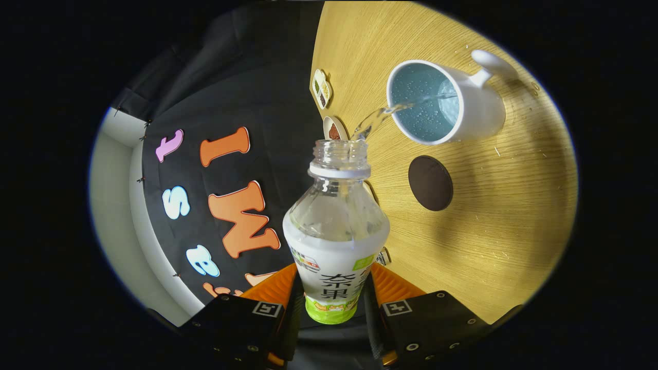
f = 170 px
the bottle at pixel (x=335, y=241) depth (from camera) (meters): 0.076
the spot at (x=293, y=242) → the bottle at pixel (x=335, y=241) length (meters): 0.022
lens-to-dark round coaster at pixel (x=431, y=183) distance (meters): 0.281
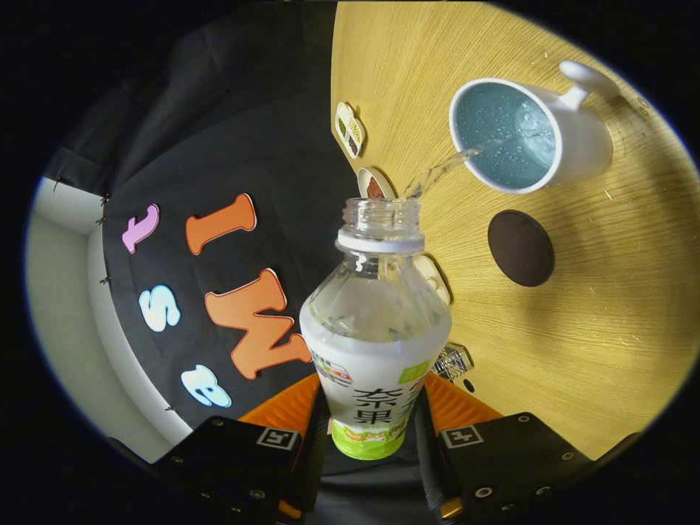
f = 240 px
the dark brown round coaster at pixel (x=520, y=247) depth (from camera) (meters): 0.255
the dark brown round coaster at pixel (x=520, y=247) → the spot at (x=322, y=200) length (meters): 0.613
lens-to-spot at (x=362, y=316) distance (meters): 0.080
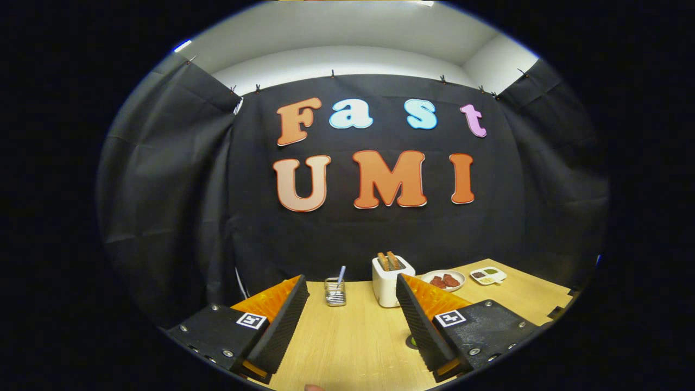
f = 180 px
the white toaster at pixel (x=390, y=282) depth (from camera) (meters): 0.475
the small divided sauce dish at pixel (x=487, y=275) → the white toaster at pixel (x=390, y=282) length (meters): 0.506
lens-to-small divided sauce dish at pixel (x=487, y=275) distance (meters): 0.551
